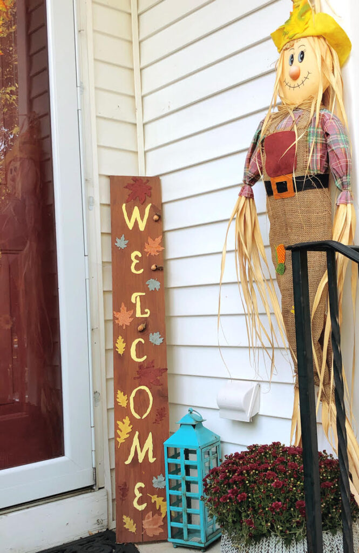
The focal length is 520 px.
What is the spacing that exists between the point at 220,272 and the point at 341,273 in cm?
61

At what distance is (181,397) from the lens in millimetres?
2223

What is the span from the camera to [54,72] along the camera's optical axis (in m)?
2.11

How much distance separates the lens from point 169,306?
7.53ft

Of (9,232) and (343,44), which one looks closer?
(343,44)

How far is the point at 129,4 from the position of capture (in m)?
2.41

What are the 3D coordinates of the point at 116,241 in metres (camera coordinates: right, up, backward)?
(-0.26, 0.15, -2.17)

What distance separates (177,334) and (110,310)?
0.30 m

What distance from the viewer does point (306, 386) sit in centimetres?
107

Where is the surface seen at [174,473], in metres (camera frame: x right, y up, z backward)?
(-0.02, -0.76, -1.99)

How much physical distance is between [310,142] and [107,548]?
5.22ft

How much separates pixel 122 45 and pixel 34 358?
146 cm

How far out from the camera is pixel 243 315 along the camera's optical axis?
1.96 metres

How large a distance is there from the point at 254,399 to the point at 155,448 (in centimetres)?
48

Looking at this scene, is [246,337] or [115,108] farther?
[115,108]

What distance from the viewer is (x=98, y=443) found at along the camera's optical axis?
6.94ft

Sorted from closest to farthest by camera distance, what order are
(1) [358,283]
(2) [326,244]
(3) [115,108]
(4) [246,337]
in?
(2) [326,244]
(1) [358,283]
(4) [246,337]
(3) [115,108]

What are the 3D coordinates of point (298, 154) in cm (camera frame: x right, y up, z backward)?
(36, 37, -158)

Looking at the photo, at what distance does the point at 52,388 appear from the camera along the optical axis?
6.72ft

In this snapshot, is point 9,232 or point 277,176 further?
point 9,232

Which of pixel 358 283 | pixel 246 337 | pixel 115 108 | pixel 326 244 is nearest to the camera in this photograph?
pixel 326 244

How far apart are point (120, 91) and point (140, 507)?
5.81ft

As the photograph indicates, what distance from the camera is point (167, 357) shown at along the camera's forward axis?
231cm
